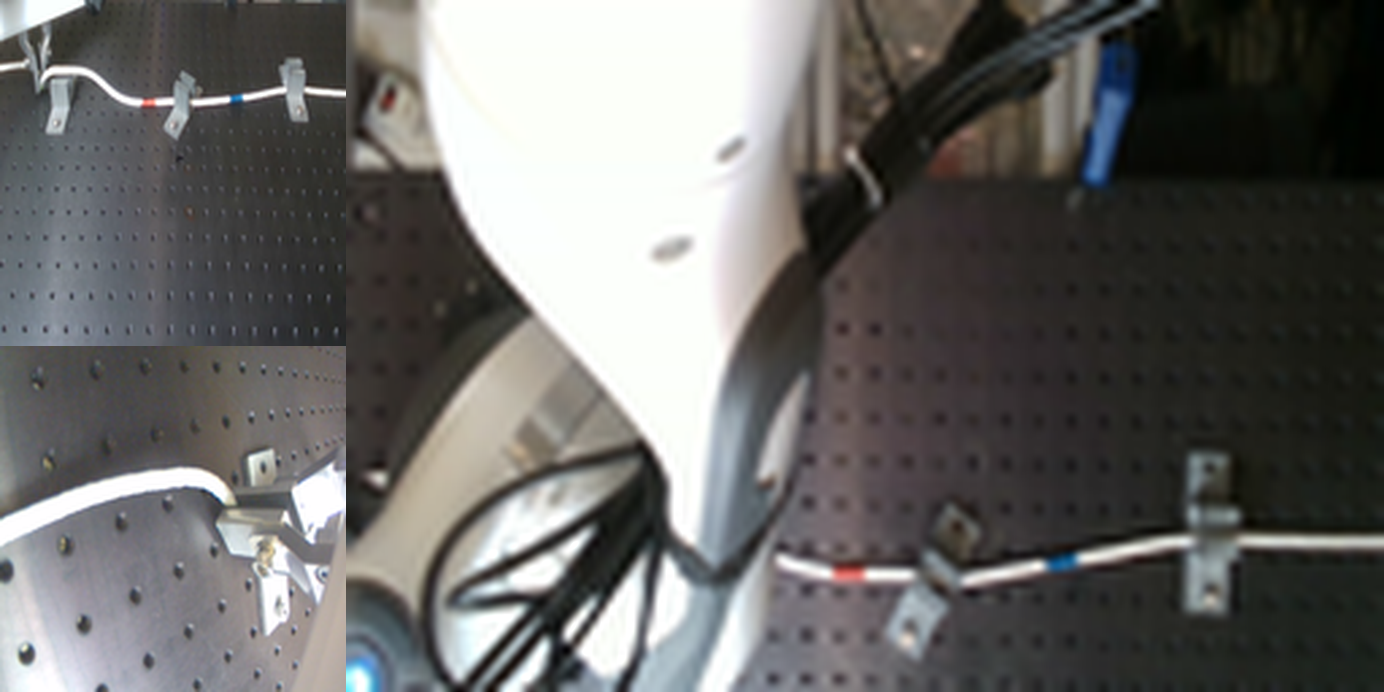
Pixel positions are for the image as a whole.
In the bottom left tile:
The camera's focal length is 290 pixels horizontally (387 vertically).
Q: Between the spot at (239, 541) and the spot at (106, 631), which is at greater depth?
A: The spot at (239, 541) is further away.
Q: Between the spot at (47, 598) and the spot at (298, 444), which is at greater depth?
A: The spot at (298, 444) is further away.
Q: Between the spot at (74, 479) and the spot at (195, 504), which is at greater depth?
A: The spot at (195, 504) is further away.
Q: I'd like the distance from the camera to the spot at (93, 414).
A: Estimated at 109 millimetres.
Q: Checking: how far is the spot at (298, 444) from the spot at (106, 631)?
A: That's roughly 178 millimetres.
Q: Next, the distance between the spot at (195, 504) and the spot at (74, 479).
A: 62 millimetres or so.
